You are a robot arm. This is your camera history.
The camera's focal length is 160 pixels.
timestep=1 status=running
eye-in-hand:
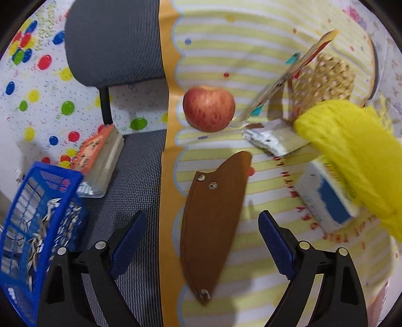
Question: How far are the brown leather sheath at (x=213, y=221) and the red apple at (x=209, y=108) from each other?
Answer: About 13.7 cm

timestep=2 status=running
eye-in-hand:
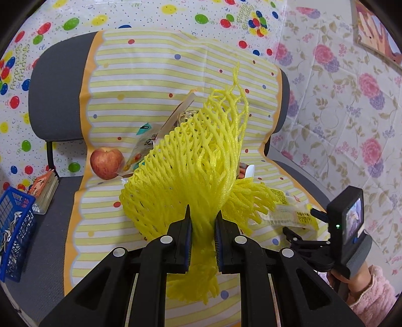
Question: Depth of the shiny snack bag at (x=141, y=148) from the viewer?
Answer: About 30.1 cm

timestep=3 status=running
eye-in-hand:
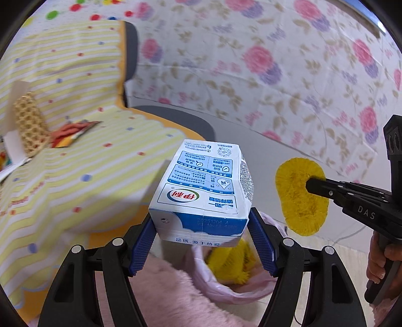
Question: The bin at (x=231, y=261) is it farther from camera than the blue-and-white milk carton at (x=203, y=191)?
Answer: Yep

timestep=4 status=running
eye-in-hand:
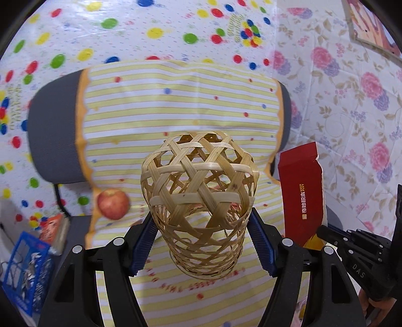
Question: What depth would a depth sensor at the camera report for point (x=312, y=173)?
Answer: About 17.0 cm

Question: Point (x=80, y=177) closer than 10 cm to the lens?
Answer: Nope

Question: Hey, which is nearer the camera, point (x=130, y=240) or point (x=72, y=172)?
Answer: Point (x=130, y=240)

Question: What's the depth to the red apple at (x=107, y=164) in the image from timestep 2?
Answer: About 27.7 cm

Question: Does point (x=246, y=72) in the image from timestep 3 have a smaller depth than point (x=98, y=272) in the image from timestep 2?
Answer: Nope

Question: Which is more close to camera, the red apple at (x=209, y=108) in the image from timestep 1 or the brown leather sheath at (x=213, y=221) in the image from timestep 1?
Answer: The brown leather sheath

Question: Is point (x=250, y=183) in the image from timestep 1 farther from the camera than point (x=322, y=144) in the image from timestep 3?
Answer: Nope

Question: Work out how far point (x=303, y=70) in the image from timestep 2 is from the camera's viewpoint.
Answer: About 50.3 cm

